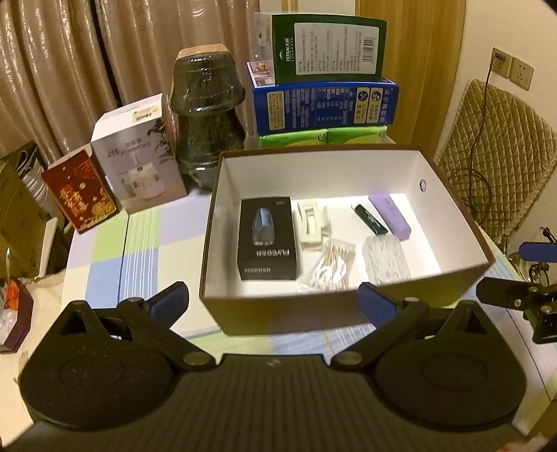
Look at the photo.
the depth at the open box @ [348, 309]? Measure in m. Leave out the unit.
0.263

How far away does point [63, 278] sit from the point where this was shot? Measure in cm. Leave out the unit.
67.4

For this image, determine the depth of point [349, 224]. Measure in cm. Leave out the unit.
43.1

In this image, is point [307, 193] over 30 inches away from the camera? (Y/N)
N.

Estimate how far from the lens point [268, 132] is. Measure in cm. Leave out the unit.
45.6

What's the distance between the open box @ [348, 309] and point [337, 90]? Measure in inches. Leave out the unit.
14.2

